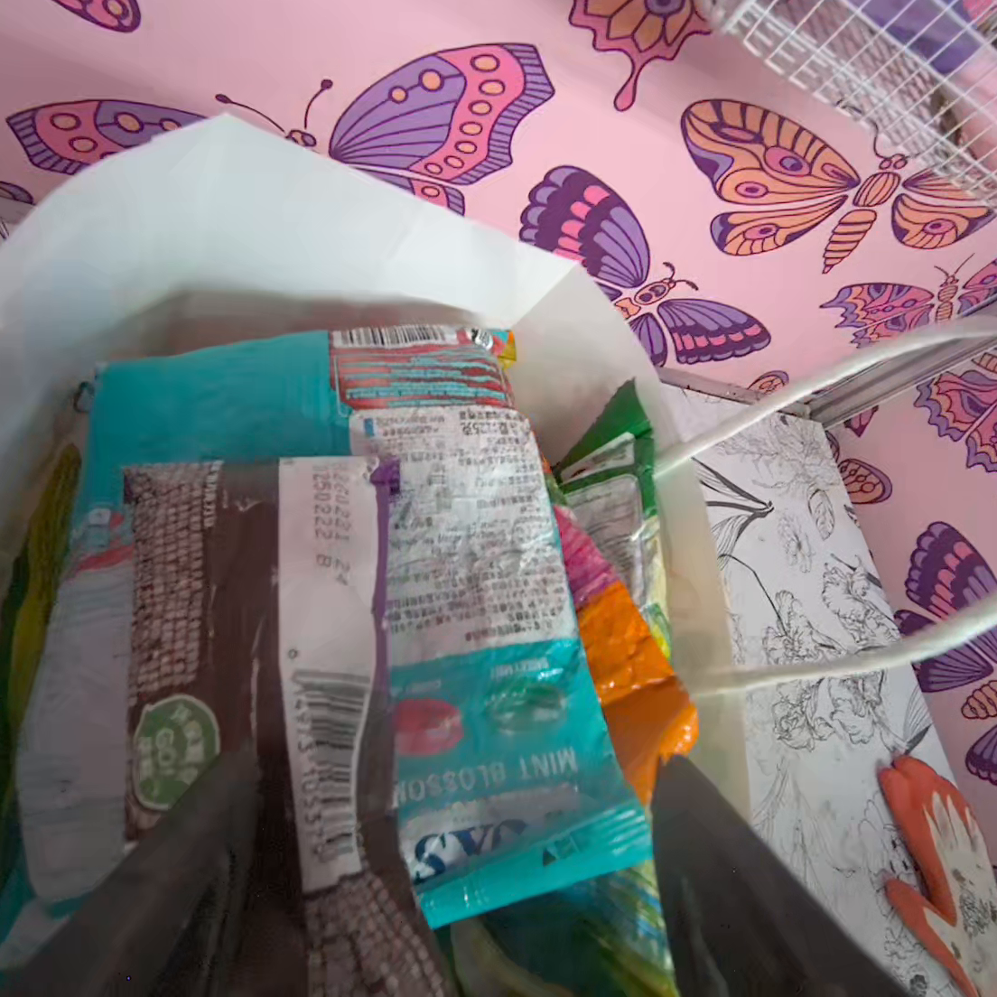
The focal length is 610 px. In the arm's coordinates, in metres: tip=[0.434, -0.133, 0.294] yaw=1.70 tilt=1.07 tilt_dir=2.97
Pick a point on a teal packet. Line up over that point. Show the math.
Teal packet: at (491, 682)
Spot straight below the gripper: (409, 798)
Error right in the picture ≈ 0.025 m
Error up in the picture ≈ 0.022 m
Picture right, in the arm's axes = (cos(yaw), sin(yaw)) = (cos(1.70), sin(1.70)) = (-0.129, 0.992)
Picture up, in the arm's axes = (-sin(yaw), cos(yaw)) = (-0.992, -0.129)
Move = error right × picture right + error up × picture up = 0.025 × (-0.129, 0.992) + 0.022 × (-0.992, -0.129) = (-0.025, 0.022) m
Target = tip + move = (0.434, -0.133) + (-0.025, 0.022) = (0.409, -0.111) m
Distance to move = √((-0.025)² + 0.022²) = 0.033 m
Lined up to begin with (within 0.02 m)? 0.033 ≥ 0.02, so no
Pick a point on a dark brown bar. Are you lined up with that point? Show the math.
Dark brown bar: at (220, 628)
Spot straight below the gripper: (409, 798)
Error right in the picture ≈ -0.033 m
Error up in the picture ≈ 0.027 m
Picture right, in the arm's axes = (cos(yaw), sin(yaw)) = (cos(1.70), sin(1.70)) = (-0.129, 0.992)
Picture up, in the arm's axes = (-sin(yaw), cos(yaw)) = (-0.992, -0.129)
Move = error right × picture right + error up × picture up = -0.033 × (-0.129, 0.992) + 0.027 × (-0.992, -0.129) = (-0.023, -0.036) m
Target = tip + move = (0.434, -0.133) + (-0.023, -0.036) = (0.411, -0.169) m
Distance to move = √((-0.023)² + (-0.036)²) = 0.043 m
Lined up (within 0.02 m)? 0.043 ≥ 0.02, so no
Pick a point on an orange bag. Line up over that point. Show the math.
Orange bag: at (638, 673)
Spot straight below the gripper: (409, 798)
Error right in the picture ≈ 0.062 m
Error up in the picture ≈ 0.025 m
Picture right, in the arm's axes = (cos(yaw), sin(yaw)) = (cos(1.70), sin(1.70)) = (-0.129, 0.992)
Picture up, in the arm's axes = (-sin(yaw), cos(yaw)) = (-0.992, -0.129)
Move = error right × picture right + error up × picture up = 0.062 × (-0.129, 0.992) + 0.025 × (-0.992, -0.129) = (-0.033, 0.058) m
Target = tip + move = (0.434, -0.133) + (-0.033, 0.058) = (0.401, -0.075) m
Distance to move = √((-0.033)² + 0.058²) = 0.067 m
Lined up to begin with (within 0.02 m)? 0.067 ≥ 0.02, so no
